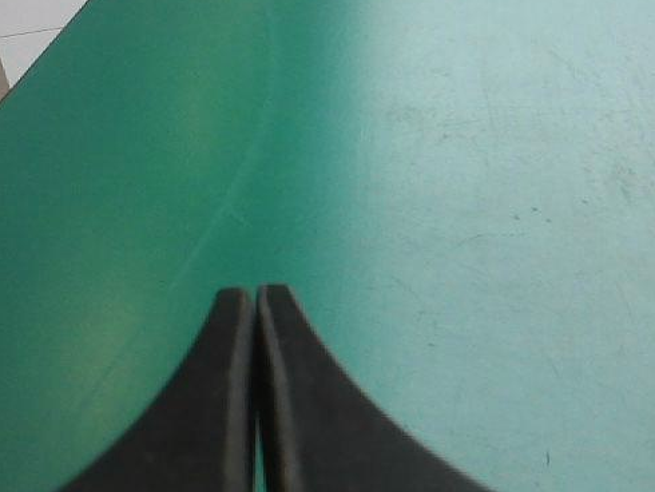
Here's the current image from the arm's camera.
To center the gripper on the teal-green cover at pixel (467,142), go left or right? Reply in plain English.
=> For alignment with the teal-green cover at pixel (467,142), the direction of travel is right.
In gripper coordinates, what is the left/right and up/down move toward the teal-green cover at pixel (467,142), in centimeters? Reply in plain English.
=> Aligning the claw with the teal-green cover at pixel (467,142) in the end effector's frame takes 14.6cm to the right and 7.1cm down.
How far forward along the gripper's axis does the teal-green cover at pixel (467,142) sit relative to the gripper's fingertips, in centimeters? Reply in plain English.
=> Counting only the direction the gripper points, the teal-green cover at pixel (467,142) is ahead of the jaw tips by 31.1cm.
